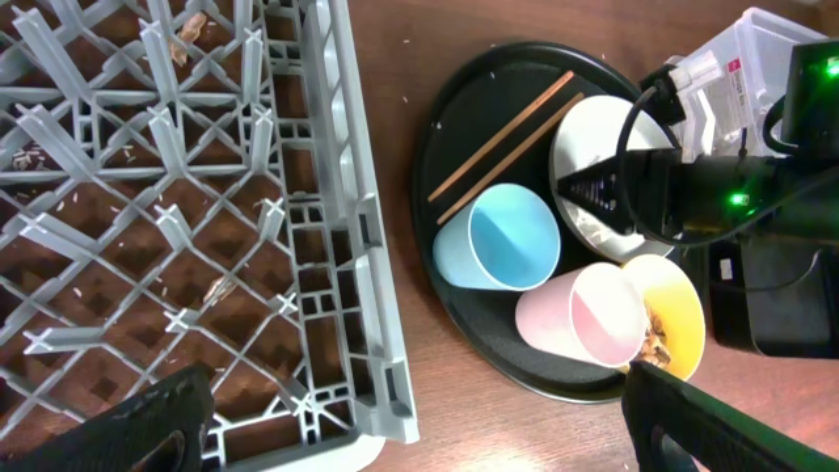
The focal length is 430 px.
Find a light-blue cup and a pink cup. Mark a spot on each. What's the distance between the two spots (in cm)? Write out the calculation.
Light-blue cup: pixel (496, 243), depth: about 35.5 cm
Pink cup: pixel (590, 321), depth: about 36.9 cm
Offset across the image: about 10.9 cm
Depth offset = 36.9 - 35.5 = 1.4 cm
Distance = sqrt(offset across the image^2 + depth offset^2) = sqrt(10.9^2 + 1.4^2) = 11.0 cm
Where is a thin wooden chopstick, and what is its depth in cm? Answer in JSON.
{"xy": [566, 78], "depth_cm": 47.0}
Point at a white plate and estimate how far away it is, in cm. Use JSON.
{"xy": [590, 126], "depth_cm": 46.1}
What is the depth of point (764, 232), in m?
0.289
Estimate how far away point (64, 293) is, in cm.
26.4
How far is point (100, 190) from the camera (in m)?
0.279
